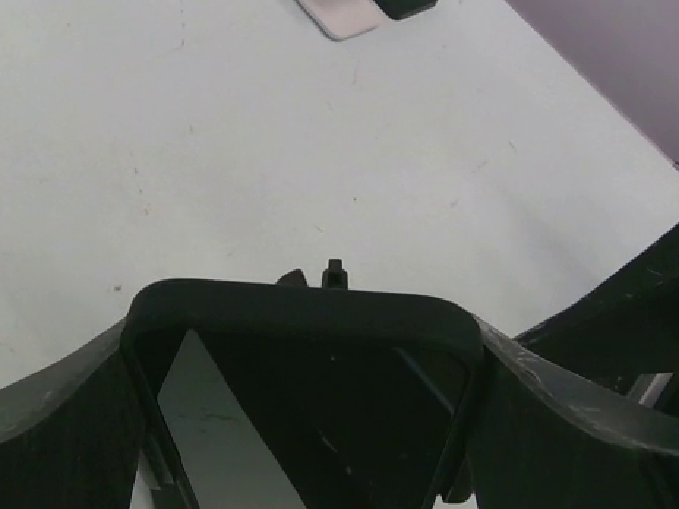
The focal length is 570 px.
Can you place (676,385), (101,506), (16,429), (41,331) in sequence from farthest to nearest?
(676,385) > (41,331) > (101,506) > (16,429)

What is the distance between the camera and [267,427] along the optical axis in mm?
126

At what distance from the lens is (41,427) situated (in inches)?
3.10

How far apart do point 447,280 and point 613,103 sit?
0.40 m

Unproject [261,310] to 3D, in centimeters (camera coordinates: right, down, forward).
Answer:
(-1.5, 1.1, 10.8)

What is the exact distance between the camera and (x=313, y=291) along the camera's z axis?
111 millimetres

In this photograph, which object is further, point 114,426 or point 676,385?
point 676,385

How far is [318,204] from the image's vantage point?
42.1cm

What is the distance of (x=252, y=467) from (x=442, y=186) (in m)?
0.37

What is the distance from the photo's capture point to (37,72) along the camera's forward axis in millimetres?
384

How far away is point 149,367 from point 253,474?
41 millimetres

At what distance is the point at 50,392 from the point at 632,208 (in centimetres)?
56.8

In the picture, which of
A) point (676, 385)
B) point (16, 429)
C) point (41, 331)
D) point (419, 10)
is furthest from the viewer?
point (419, 10)

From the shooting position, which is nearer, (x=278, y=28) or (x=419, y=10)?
(x=278, y=28)

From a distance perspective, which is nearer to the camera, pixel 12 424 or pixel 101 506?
pixel 12 424

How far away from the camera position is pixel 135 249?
35.5 centimetres

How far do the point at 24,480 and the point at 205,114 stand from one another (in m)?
0.38

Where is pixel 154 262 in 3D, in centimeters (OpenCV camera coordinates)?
(-11.7, 0.5, 35.5)

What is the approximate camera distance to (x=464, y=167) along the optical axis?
493 mm

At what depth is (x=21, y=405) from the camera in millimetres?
83

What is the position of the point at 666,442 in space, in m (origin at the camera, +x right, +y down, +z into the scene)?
(0.037, 0.021, 0.066)

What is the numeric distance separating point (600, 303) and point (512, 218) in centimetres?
32.1

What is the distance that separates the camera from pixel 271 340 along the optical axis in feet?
0.35
